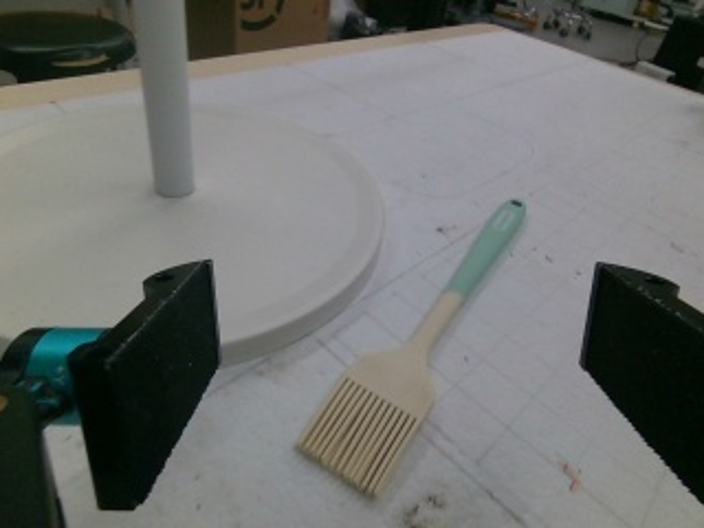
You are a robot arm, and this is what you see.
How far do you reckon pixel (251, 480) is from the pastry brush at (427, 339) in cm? 8.6 cm
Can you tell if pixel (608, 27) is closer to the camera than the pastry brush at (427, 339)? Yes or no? no
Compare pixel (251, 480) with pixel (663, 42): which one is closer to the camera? pixel (251, 480)
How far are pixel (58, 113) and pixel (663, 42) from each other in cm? 340.7 cm
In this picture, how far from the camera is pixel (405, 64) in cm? 48.7 cm
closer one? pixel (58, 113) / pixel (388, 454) pixel (388, 454)
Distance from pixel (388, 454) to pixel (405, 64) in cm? 42.9 cm
